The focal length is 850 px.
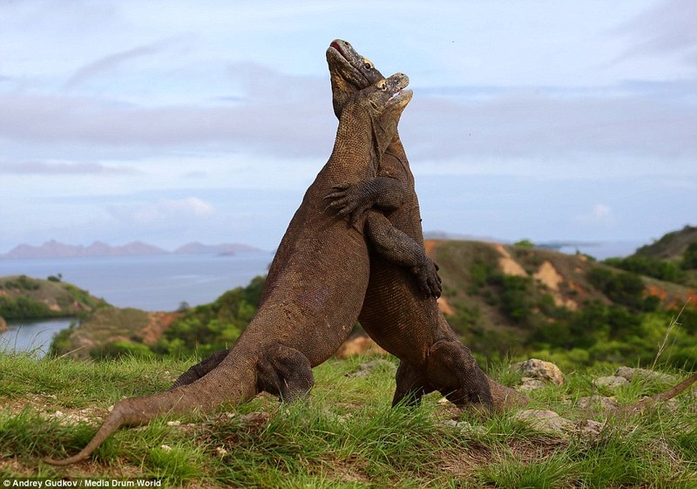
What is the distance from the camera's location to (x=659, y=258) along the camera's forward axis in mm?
30094

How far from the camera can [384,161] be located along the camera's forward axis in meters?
6.69

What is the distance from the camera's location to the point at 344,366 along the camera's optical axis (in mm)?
11141

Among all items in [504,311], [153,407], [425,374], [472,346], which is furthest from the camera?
[504,311]

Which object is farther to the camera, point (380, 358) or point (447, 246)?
point (447, 246)

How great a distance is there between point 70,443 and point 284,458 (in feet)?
4.03

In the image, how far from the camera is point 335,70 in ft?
21.8

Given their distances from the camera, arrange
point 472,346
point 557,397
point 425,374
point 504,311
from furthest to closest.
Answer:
point 504,311
point 472,346
point 557,397
point 425,374

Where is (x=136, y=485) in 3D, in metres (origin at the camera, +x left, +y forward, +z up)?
(1.12, 4.45, -1.27)

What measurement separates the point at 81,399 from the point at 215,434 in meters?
1.93

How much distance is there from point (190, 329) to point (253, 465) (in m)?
18.6

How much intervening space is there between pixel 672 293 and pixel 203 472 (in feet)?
73.9

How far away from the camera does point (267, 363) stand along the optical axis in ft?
18.6

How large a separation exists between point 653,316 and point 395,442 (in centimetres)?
1723

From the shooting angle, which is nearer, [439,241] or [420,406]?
[420,406]

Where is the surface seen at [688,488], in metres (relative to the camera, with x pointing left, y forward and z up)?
(-2.29, 5.69, -1.64)

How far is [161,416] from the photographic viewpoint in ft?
16.6

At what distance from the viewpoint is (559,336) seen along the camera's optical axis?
71.9ft

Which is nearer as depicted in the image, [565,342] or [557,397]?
[557,397]

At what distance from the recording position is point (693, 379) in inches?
275

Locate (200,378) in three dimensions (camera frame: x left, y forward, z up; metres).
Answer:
(0.97, 5.55, -0.88)

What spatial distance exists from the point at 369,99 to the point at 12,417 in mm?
3413

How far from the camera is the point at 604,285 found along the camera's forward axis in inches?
1001
